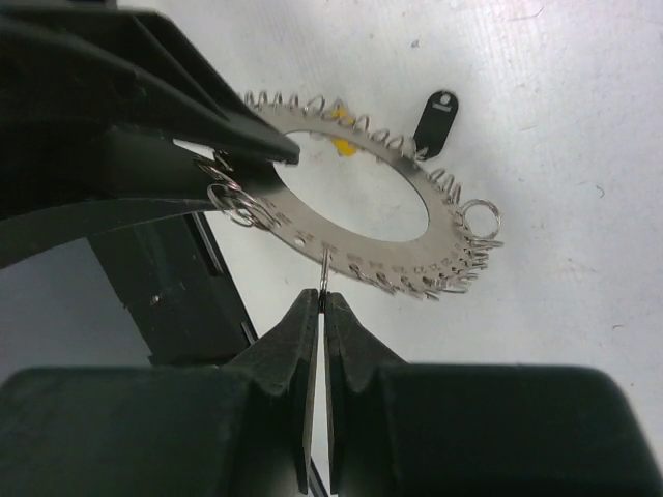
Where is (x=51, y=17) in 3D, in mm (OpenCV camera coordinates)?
(-74, -61, 107)

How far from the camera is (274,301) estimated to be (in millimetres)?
396

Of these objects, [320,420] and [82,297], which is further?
[82,297]

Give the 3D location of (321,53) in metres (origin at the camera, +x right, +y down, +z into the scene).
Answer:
(-0.006, -0.142, 0.297)

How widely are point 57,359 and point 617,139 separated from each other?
66.2 centimetres

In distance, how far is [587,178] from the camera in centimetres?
27.5

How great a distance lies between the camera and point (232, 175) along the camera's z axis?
16.9cm

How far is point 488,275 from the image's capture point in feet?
1.057

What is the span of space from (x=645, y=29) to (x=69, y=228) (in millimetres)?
315

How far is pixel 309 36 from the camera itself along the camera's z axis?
0.295 meters

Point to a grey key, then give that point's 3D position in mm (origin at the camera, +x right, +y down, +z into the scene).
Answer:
(437,119), at (76, -89, 284)

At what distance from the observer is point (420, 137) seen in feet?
0.961

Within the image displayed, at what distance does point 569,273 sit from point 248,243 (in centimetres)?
26.7

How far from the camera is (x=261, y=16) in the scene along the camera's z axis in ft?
0.983

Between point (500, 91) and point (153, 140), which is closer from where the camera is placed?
point (153, 140)

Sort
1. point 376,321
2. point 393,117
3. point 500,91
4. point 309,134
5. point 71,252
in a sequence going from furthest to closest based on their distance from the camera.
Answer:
point 71,252, point 376,321, point 309,134, point 393,117, point 500,91

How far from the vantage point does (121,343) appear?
48.9 centimetres

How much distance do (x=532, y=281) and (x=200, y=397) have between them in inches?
12.89

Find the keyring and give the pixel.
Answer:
(443, 223)
